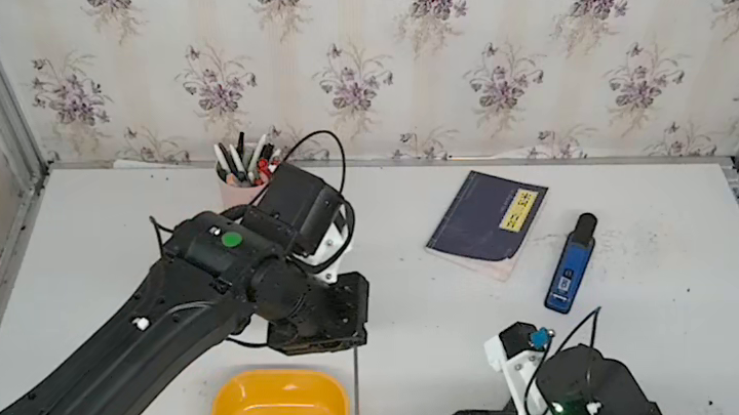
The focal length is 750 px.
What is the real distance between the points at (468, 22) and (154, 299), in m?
0.731
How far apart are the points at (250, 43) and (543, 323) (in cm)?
58.6
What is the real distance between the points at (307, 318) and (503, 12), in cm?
62.0
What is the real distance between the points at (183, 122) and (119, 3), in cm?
21.5
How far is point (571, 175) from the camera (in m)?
1.240
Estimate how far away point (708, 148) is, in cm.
127.0
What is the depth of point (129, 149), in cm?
124.6
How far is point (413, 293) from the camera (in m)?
1.089
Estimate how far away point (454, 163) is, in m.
1.270
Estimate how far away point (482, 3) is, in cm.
106.3
